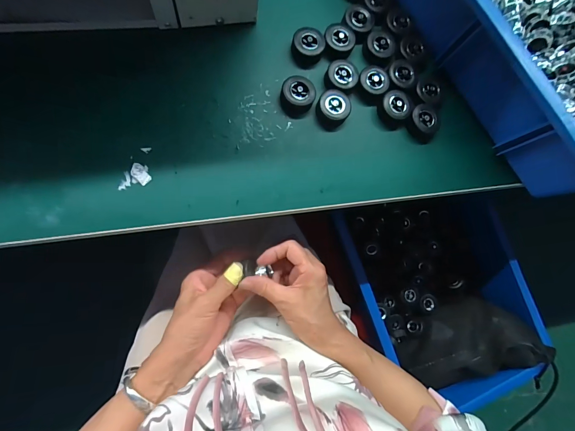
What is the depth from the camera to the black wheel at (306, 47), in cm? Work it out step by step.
Opposite edges: (306, 27), (306, 68)
Physical span parallel to the image plane ≈ 4.8 cm
Apparent span = 68 − 27 = 41 px
Focal length ≈ 310 px
Distance from the camera = focal length × physical span / apparent span = 310 × 4.8 / 41 = 36.3 cm
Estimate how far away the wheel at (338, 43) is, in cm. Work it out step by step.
Opposite edges: (340, 24), (340, 58)
Physical span parallel to the image plane ≈ 4.1 cm
Apparent span = 58 − 24 = 34 px
Distance from the camera = focal length × physical span / apparent span = 310 × 4.1 / 34 = 37.4 cm
